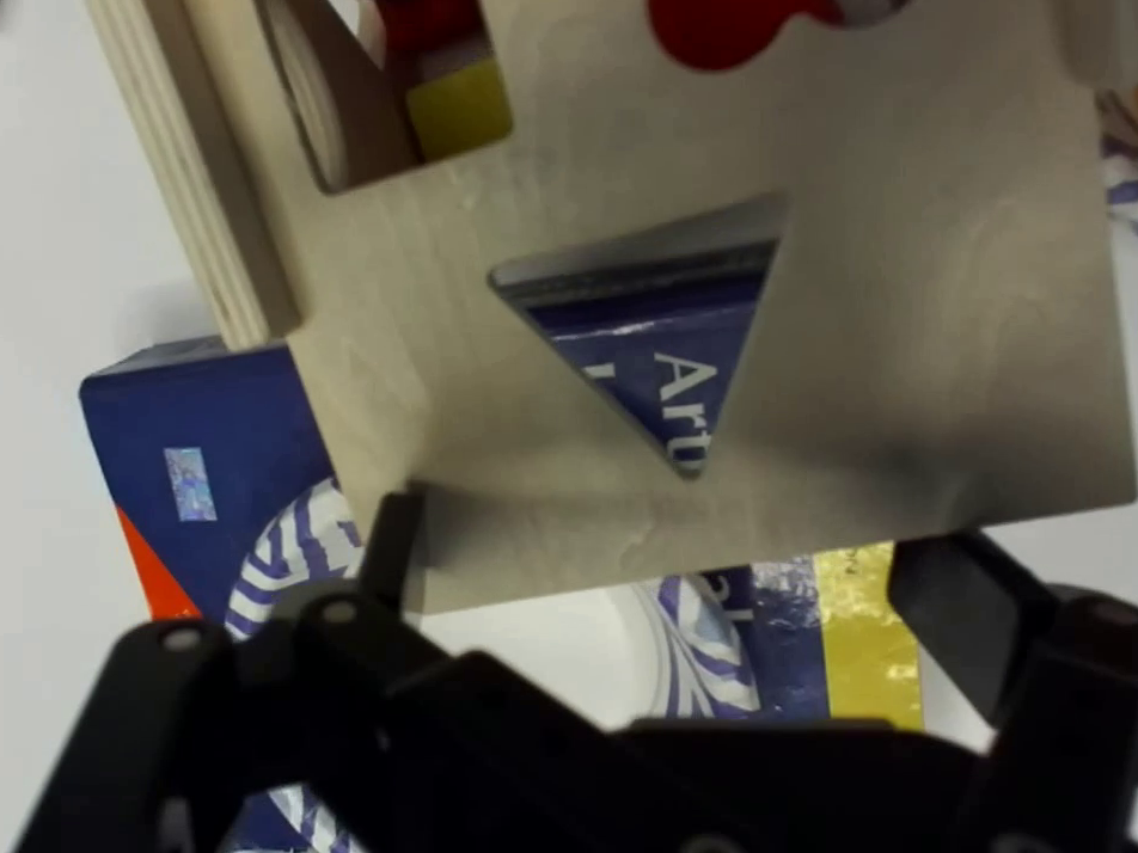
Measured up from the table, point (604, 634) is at 5 centimetres.
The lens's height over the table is 27 centimetres.
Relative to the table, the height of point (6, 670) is 0 centimetres.
